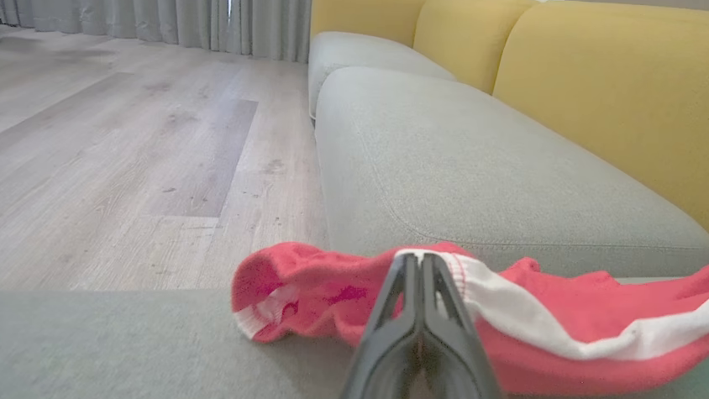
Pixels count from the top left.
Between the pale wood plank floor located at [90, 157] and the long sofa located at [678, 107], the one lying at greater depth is the pale wood plank floor.
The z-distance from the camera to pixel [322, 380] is 22 centimetres.
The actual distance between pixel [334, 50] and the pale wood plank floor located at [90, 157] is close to 94 centimetres.
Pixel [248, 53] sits 332 centimetres from the camera.
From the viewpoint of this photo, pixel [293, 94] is 238 centimetres away.
